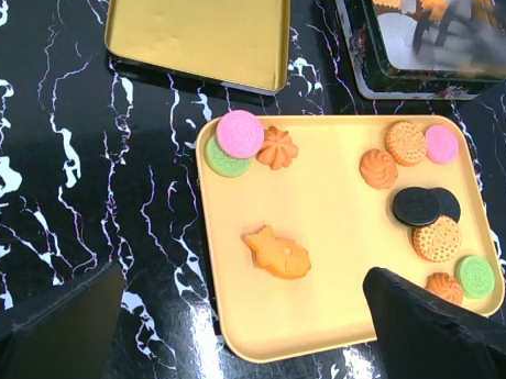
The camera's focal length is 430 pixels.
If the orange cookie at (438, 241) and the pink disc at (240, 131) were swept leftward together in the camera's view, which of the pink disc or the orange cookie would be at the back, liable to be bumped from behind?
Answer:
The orange cookie.
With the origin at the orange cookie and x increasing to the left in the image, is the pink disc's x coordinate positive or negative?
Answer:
Positive.
